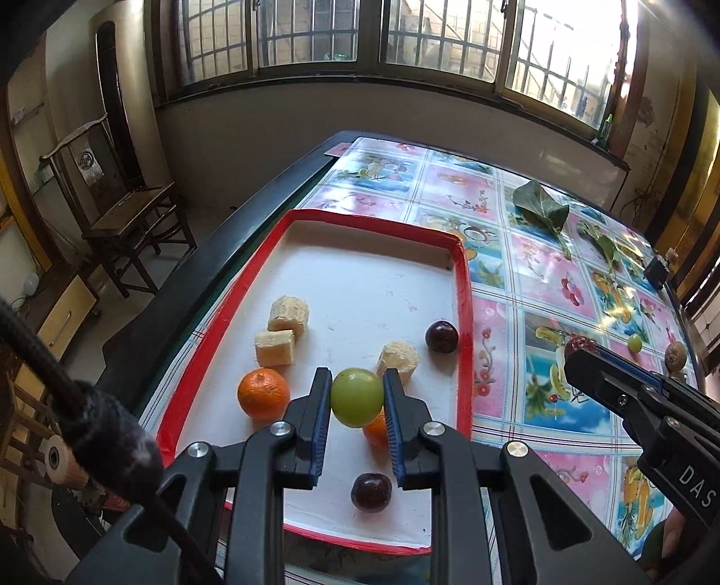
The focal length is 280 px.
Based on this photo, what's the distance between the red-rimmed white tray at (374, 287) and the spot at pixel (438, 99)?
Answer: 1.128 metres
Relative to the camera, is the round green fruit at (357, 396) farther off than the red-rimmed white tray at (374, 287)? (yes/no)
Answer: No
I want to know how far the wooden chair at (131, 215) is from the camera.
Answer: 0.869 metres
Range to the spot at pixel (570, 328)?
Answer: 0.249 metres
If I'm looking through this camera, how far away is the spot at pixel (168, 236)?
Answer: 1.451 metres
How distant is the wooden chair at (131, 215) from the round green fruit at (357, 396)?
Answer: 1.319 metres
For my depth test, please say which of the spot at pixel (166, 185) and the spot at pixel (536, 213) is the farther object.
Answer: The spot at pixel (166, 185)
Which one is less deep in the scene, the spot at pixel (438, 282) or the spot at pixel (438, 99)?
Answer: The spot at pixel (438, 282)
